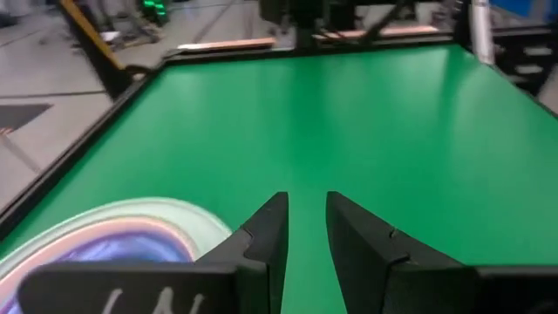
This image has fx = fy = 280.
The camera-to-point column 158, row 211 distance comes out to 30.8 centimetres.
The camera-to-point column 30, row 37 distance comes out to 458.0 centimetres.
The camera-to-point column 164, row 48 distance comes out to 362.6 centimetres.
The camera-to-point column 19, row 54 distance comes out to 395.9 centimetres.
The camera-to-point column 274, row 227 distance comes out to 7.5 centimetres.
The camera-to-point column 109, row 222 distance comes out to 27.6 centimetres.
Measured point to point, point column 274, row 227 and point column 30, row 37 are 642.8 centimetres apart.
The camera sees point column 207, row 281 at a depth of 3.5 centimetres.
